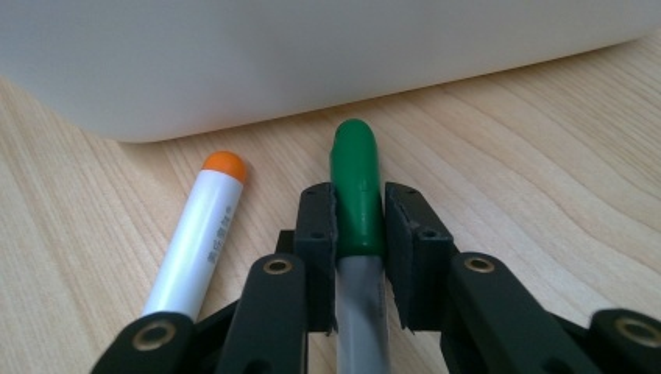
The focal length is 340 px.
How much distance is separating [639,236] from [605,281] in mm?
21

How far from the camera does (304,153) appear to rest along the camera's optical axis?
126mm

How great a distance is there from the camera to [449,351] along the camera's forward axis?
0.07m

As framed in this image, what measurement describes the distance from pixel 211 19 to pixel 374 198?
0.06 m

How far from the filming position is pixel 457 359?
6.5 centimetres

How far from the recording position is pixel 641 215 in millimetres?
114

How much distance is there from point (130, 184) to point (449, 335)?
115mm

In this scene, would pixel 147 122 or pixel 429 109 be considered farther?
pixel 429 109

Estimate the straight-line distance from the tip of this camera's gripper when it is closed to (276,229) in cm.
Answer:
2.8

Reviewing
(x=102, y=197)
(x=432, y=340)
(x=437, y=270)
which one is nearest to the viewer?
(x=437, y=270)

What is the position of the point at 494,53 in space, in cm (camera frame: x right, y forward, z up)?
(5.6, 11.4, 4.5)

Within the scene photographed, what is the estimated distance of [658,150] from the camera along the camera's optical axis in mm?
123

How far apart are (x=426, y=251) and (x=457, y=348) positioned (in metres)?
0.02

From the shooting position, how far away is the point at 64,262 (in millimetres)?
111

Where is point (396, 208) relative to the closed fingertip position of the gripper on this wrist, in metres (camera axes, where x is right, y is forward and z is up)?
(0.007, -0.031, 0.001)

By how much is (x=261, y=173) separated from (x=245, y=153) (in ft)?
0.04

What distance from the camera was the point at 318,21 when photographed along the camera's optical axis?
0.277ft

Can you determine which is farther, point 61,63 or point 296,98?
point 296,98

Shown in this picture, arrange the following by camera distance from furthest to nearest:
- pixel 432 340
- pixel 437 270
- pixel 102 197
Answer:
1. pixel 102 197
2. pixel 432 340
3. pixel 437 270

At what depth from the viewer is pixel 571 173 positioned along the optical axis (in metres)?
0.12

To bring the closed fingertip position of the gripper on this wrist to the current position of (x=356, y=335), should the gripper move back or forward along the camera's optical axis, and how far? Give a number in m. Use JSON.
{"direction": "back", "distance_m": 0.037}

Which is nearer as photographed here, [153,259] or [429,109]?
[153,259]

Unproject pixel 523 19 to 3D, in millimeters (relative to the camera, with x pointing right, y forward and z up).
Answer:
(58, 102, 51)

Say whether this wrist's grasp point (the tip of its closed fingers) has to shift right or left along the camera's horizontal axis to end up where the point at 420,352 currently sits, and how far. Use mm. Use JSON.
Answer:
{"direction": "right", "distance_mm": 18}

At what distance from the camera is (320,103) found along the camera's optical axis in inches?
4.61

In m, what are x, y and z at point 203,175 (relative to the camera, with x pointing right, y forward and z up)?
(-0.041, 0.109, 0.004)

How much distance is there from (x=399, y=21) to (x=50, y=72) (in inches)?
3.51
